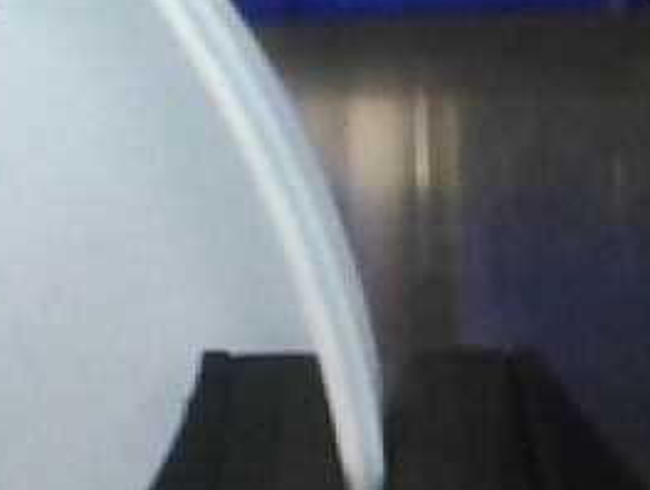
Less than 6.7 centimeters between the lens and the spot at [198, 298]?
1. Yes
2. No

2

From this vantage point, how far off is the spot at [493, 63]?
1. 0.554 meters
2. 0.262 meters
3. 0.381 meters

1

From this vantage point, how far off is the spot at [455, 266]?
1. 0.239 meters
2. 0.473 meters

2

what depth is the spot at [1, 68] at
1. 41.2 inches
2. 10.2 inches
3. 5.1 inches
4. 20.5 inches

3

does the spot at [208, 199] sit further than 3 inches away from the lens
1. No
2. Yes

2

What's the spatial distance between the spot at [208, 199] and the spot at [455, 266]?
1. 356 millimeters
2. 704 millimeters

1

